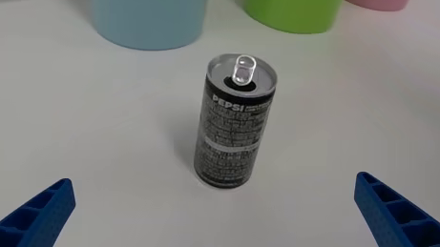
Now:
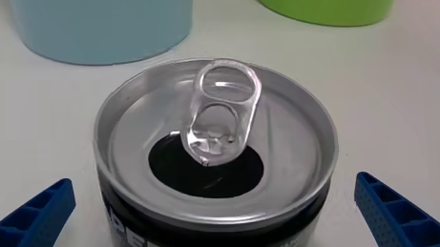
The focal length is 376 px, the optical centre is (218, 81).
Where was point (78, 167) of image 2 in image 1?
[155, 105]
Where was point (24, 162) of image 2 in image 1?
[125, 102]
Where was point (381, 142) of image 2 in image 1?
[312, 101]
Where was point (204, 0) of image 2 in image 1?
[210, 10]
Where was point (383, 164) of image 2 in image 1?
[311, 111]
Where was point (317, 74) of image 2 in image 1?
[281, 64]
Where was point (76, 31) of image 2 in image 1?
[140, 31]
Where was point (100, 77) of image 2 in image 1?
[153, 59]
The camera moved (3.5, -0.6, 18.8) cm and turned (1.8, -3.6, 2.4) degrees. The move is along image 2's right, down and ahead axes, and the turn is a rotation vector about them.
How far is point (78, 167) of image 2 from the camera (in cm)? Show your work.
In image 1: (155, 105)
Lens distortion: small
Corrected for the turn = (155, 105) rotated by (-1.8, 3.6, -2.4) degrees = (180, 119)
Shift in x = 180 − 78 = 102 px
Pixels from centre = 180 − 218 = -38 px
Depth = (focal length × move right − pixels from centre × move ahead) ÷ shift = (376 × 3.5 − (-38) × 18.8) ÷ 102 = (1316 − (-714.4)) ÷ 102 = 2030.4 ÷ 102 = 19.9 cm
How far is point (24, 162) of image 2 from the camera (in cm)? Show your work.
In image 1: (125, 102)
Lens distortion: small
Corrected for the turn = (125, 102) rotated by (-1.8, 3.6, -2.4) degrees = (151, 117)
Shift in x = 151 − 24 = 127 px
Pixels from centre = 151 − 218 = -67 px
Depth = (focal length × move right − pixels from centre × move ahead) ÷ shift = (376 × 3.5 − (-67) × 18.8) ÷ 127 = (1316 − (-1259.6)) ÷ 127 = 2575.6 ÷ 127 = 20.3 cm
